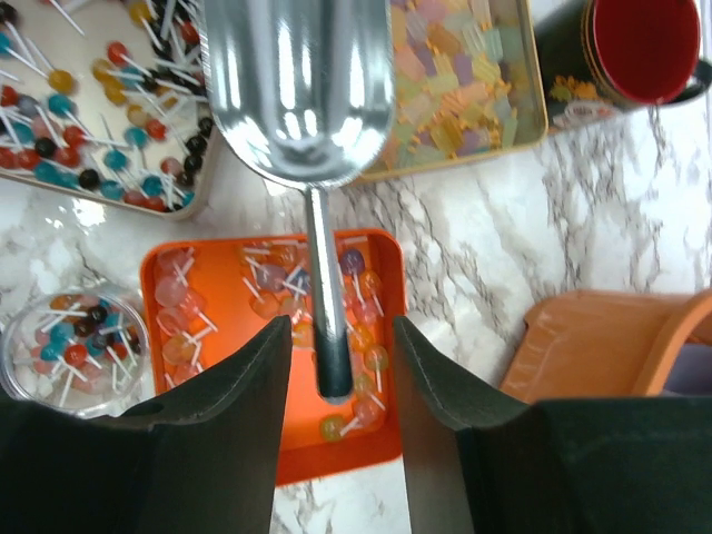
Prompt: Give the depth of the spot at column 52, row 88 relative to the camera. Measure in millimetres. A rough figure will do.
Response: ~305 millimeters.

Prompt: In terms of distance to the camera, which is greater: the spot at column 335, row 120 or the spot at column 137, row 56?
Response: The spot at column 137, row 56.

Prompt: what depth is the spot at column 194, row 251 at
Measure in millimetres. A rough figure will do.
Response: ~337 millimeters.

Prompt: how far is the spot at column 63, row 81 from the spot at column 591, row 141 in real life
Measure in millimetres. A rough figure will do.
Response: ~467 millimeters.

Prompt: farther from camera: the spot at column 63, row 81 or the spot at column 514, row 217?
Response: The spot at column 514, row 217.

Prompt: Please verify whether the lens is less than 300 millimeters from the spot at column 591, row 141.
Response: Nope.

